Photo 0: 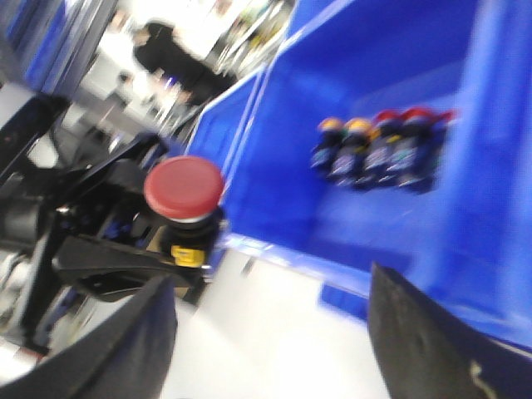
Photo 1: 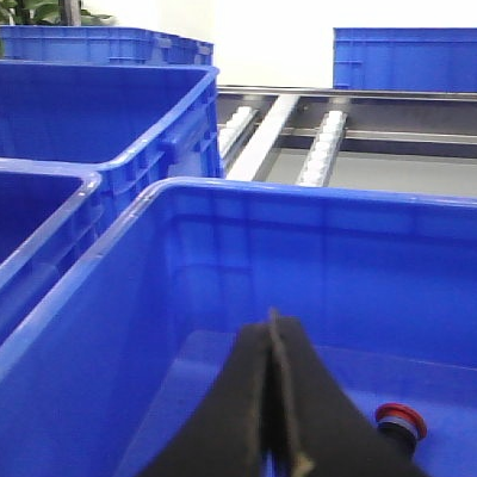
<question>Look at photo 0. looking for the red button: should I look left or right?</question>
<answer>left</answer>
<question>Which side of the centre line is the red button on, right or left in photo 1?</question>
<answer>right</answer>
